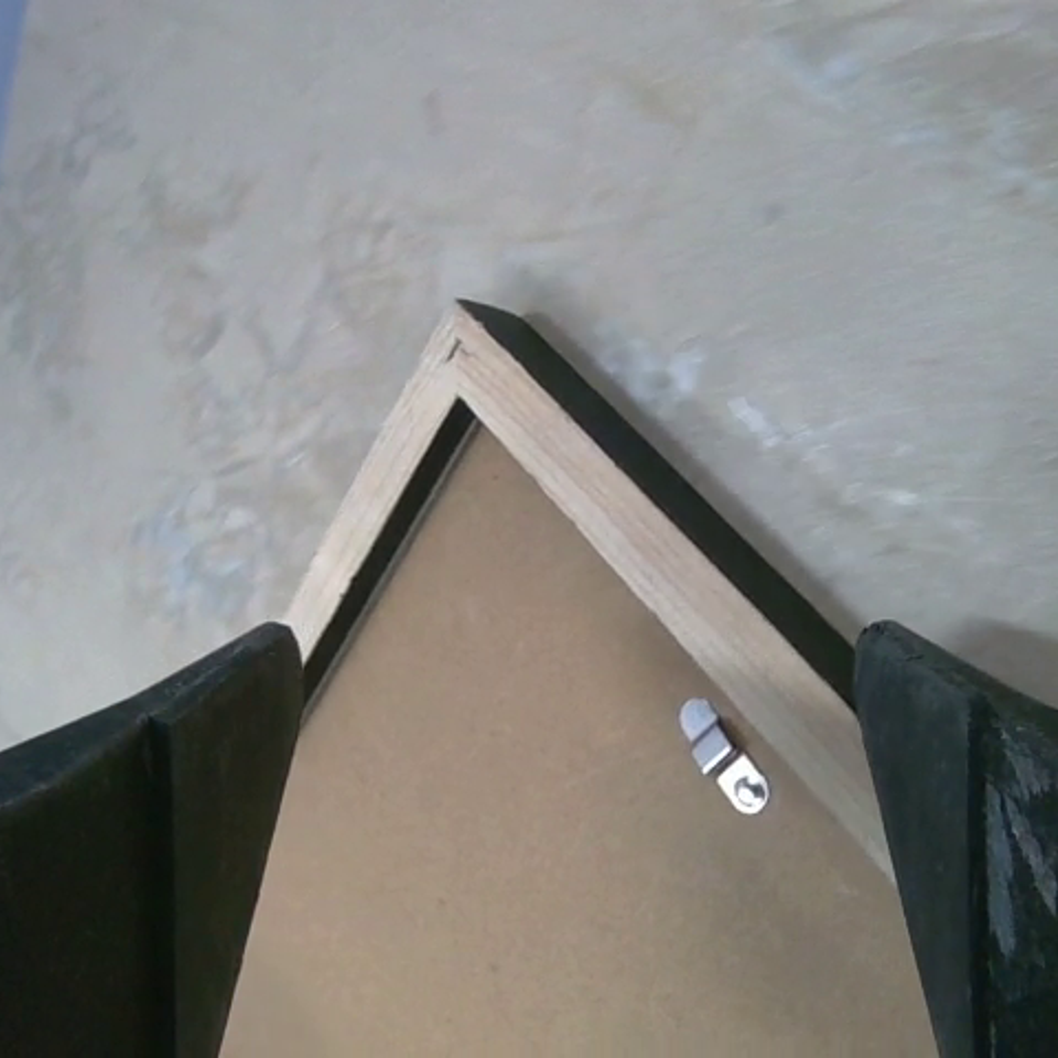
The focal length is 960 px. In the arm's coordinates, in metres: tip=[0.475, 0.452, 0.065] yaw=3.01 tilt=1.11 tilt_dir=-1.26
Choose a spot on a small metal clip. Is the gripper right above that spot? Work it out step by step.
Small metal clip: at (721, 761)
Where the gripper would land: (705, 635)
Error right in the image ≈ -0.001 m
Error up in the image ≈ -0.024 m
Image right, in the arm's axes = (cos(yaw), sin(yaw)) = (cos(3.01), sin(3.01)) = (-0.991, 0.131)
Image up, in the arm's axes = (-sin(yaw), cos(yaw)) = (-0.131, -0.991)
Move = error right × image right + error up × image up = -0.001 × (-0.991, 0.131) + (-0.024) × (-0.131, -0.991) = (0.004, 0.024) m
Goal = tip + move = (0.475, 0.452) + (0.004, 0.024) = (0.479, 0.476) m
Distance to move = √(0.004² + 0.024²) = 0.024 m
Lined up (within 0.02 m)? 0.024 ≥ 0.02, so no
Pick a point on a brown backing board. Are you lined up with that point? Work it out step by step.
Brown backing board: at (532, 902)
Where the gripper would land: (705, 635)
Error right in the image ≈ -0.052 m
Error up in the image ≈ -0.061 m
Image right, in the arm's axes = (cos(yaw), sin(yaw)) = (cos(3.01), sin(3.01)) = (-0.991, 0.131)
Image up, in the arm's axes = (-sin(yaw), cos(yaw)) = (-0.131, -0.991)
Move = error right × image right + error up × image up = -0.052 × (-0.991, 0.131) + (-0.061) × (-0.131, -0.991) = (0.060, 0.054) m
Goal = tip + move = (0.475, 0.452) + (0.060, 0.054) = (0.535, 0.506) m
Distance to move = √(0.060² + 0.054²) = 0.081 m
Lined up (within 0.02 m)? 0.081 ≥ 0.02, so no
